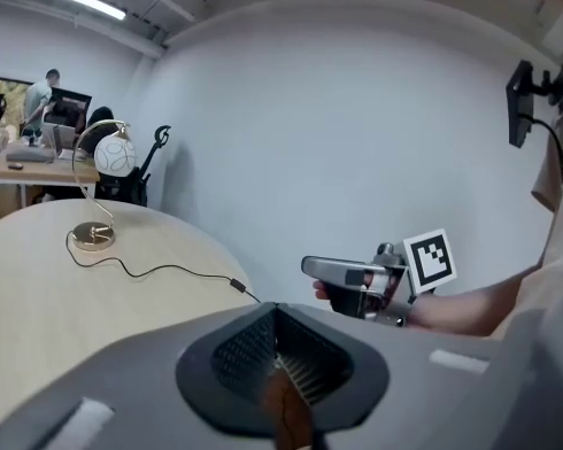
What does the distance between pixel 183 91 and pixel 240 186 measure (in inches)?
58.27

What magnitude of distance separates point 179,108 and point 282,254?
1.825 metres

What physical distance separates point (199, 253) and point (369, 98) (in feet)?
3.751

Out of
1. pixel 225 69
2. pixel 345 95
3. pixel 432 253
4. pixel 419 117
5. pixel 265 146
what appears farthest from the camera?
pixel 225 69

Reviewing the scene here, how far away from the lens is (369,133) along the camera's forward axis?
77.6cm

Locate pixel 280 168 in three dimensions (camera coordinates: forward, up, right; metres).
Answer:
(0.993, 0.337, -0.002)

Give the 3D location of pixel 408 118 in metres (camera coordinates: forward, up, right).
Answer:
(0.683, 0.529, 0.646)

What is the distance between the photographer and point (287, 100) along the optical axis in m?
0.950

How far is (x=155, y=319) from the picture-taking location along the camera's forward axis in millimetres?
328

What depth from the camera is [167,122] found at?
1.553m

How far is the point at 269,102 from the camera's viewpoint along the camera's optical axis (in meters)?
1.005

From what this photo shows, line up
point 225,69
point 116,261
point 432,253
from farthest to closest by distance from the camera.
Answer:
1. point 225,69
2. point 116,261
3. point 432,253

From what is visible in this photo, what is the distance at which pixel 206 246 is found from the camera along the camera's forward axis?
732 mm

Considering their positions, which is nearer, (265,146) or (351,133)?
(351,133)

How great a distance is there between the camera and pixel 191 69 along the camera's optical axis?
139.5 cm

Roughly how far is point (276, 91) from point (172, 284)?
4.047ft

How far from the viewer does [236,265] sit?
705 mm

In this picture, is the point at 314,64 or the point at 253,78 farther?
the point at 253,78

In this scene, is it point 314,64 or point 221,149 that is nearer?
point 314,64

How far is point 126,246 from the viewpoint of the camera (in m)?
0.474

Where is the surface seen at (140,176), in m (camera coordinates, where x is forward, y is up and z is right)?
(1.196, 0.417, -1.204)

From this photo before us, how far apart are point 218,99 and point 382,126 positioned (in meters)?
1.258

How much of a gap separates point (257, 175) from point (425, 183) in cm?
92.3
